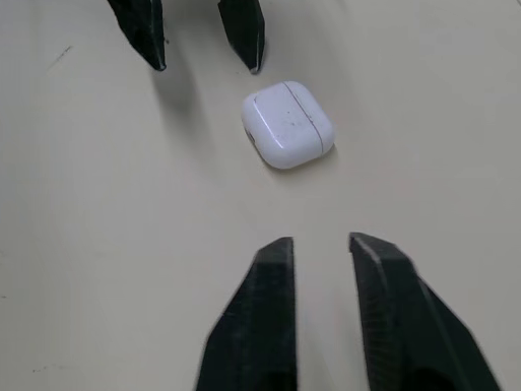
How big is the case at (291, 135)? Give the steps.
Real size ~ 4.9 cm
Opposite edges: (272, 86), (303, 164)
Size in pixels = sqrt((303 - 272)**2 + (164 - 86)**2) = 84 px
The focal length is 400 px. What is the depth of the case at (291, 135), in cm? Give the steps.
Distance from the camera = focal length * real size / size in pixels = 400 * 4.9 / 84 = 23.3 cm
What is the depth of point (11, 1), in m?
0.259
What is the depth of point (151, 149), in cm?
22.2
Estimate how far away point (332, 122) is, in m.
0.243
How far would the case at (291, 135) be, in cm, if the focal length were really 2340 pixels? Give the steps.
Distance from the camera = focal length * real size / size in pixels = 2340 * 4.9 / 84 = 136.5 cm
